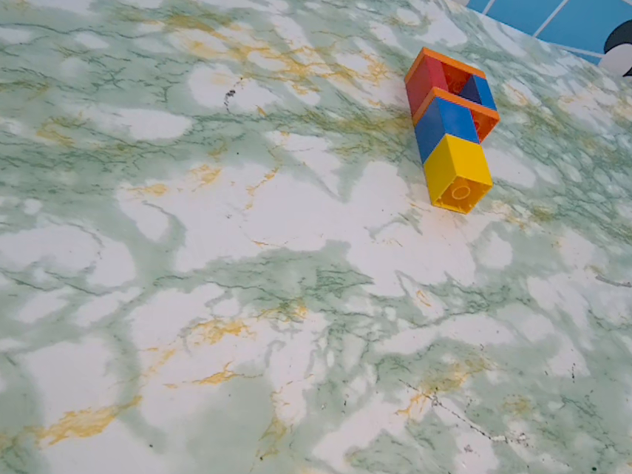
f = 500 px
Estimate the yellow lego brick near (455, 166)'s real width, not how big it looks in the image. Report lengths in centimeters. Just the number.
4.3
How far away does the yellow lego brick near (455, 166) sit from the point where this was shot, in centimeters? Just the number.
34.6
